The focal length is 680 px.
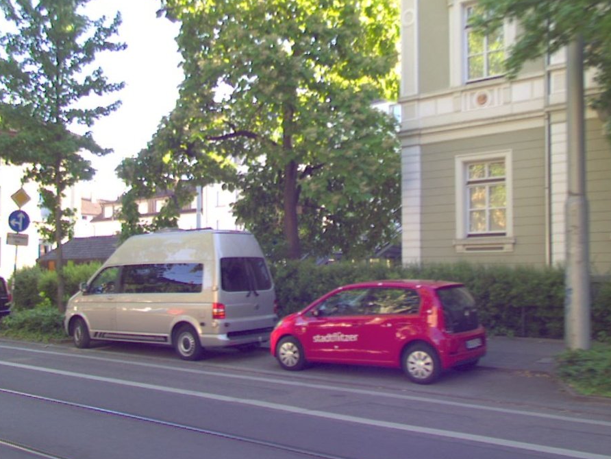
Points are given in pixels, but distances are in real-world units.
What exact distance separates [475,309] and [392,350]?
141cm

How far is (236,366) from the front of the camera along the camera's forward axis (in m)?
11.6

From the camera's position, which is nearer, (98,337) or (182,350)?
(182,350)

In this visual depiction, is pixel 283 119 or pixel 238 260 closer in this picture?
pixel 238 260

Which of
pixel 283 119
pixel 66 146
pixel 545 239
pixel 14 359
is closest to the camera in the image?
pixel 14 359

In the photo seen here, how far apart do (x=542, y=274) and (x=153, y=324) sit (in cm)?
782

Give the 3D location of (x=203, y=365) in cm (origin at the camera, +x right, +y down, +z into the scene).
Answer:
(-183, 237, 1207)

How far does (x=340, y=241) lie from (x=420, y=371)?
15014 millimetres

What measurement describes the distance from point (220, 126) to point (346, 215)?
7.50 meters

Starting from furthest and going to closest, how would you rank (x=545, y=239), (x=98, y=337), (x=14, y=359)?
1. (x=545, y=239)
2. (x=98, y=337)
3. (x=14, y=359)

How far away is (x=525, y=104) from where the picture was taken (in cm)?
1599

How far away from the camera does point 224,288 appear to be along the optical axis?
1244 centimetres

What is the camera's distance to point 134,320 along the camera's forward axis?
13.4 meters

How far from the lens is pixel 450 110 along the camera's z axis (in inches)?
673

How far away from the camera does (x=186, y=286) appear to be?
41.8 feet

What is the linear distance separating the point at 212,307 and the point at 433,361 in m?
4.25

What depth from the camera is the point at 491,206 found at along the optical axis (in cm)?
1660

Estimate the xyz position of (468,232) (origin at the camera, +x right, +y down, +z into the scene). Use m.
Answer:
(3.94, 0.07, 16.83)

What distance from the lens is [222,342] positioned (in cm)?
1211

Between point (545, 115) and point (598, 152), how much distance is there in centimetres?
149

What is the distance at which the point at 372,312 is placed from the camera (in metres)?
10.5

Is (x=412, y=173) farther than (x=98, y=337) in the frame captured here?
Yes

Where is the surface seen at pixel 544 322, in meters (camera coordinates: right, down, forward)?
(4.83, 1.84, 14.10)
